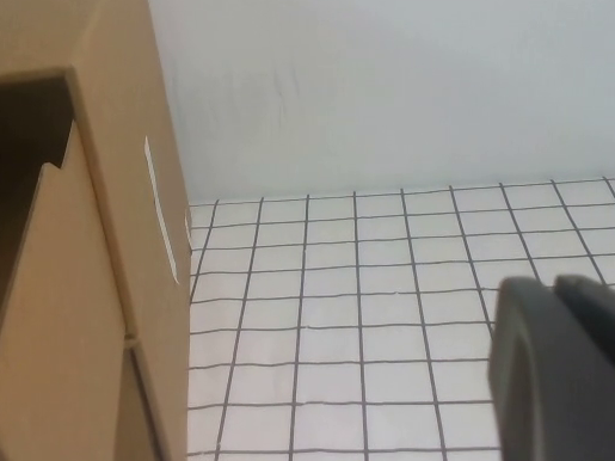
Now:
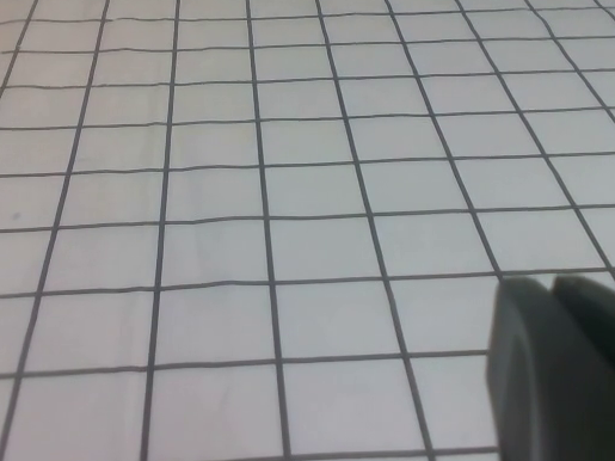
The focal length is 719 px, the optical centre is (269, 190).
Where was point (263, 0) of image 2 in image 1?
[447, 374]
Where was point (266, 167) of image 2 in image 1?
out of view
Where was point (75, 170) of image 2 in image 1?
out of view
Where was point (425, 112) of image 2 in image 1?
out of view
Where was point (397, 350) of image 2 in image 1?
out of view
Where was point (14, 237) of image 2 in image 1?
out of view
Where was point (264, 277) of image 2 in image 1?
out of view
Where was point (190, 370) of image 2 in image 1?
out of view
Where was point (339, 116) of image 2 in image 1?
out of view
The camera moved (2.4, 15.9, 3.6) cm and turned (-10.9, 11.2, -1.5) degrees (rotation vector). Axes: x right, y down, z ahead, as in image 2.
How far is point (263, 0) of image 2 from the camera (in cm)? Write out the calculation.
In image 1: (447, 374)
Lens distortion: small
With the camera's turn undone = (447, 374) rotated by (10.9, -11.2, 1.5) degrees = (297, 233)
Disparity in y = 233 - 0 = 233 px
Pixels from centre = 233 - 190 = 43 px
Depth = (focal length * move down - pixels from centre * move ahead) / disparity = (719 * 15.9 - 43 * 3.6) / 233 = (11432.1 - 154.8) / 233 = 11277.3 / 233 = 48.4 cm
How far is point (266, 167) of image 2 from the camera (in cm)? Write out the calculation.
In image 1: out of view, so can't triangulate
Depth ≈ 35.3 cm
